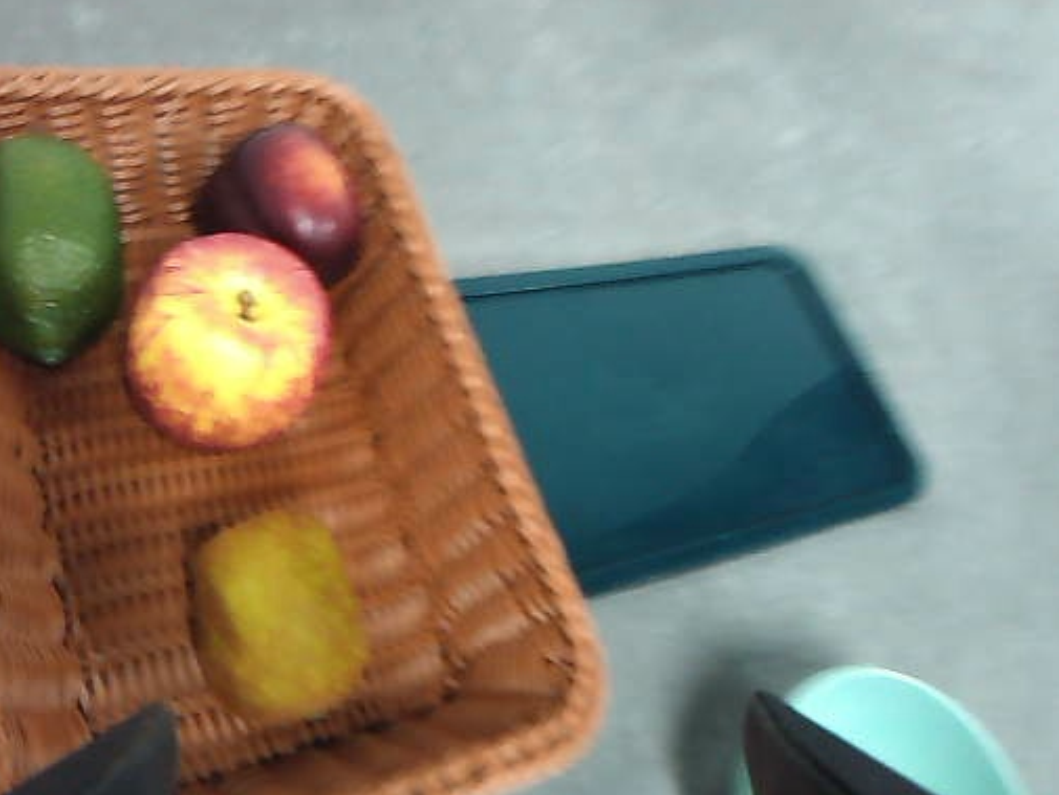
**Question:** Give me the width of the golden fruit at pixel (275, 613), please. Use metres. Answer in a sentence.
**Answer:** The golden fruit at pixel (275, 613) has a width of 0.054 metres.

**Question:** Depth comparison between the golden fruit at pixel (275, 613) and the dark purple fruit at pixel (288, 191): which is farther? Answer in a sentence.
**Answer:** Given the golden fruit at pixel (275, 613) and the dark purple fruit at pixel (288, 191), the farther one from the lens is the dark purple fruit.

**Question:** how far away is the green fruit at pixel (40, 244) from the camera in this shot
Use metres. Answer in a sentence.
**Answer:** Seen from the camera, the green fruit at pixel (40, 244) lies at a depth of 0.321 metres.

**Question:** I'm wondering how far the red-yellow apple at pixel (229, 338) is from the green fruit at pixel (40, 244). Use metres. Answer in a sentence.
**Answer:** The 3D distance between the green fruit at pixel (40, 244) and the red-yellow apple at pixel (229, 338) comes to 0.073 metres.

